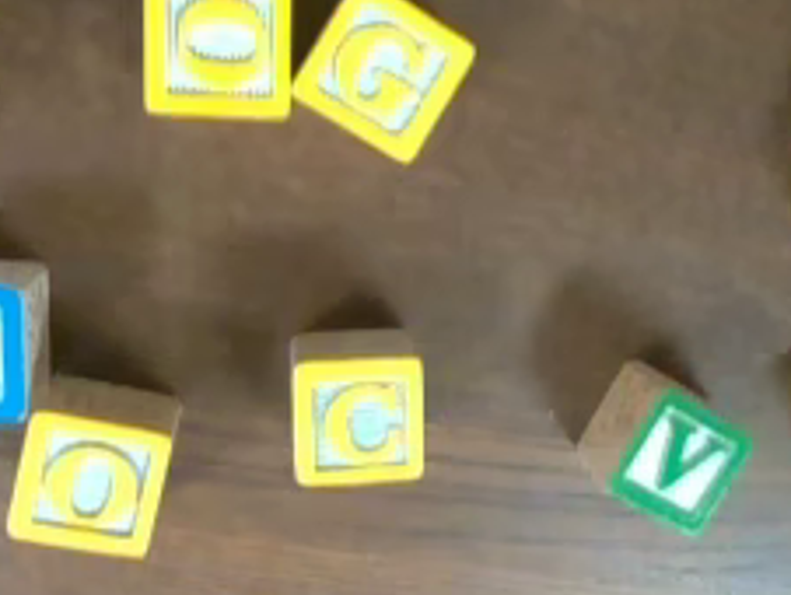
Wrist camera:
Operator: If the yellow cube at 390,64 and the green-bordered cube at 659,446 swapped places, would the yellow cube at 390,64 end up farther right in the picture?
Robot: yes
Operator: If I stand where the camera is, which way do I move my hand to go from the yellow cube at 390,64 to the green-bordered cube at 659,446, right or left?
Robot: right
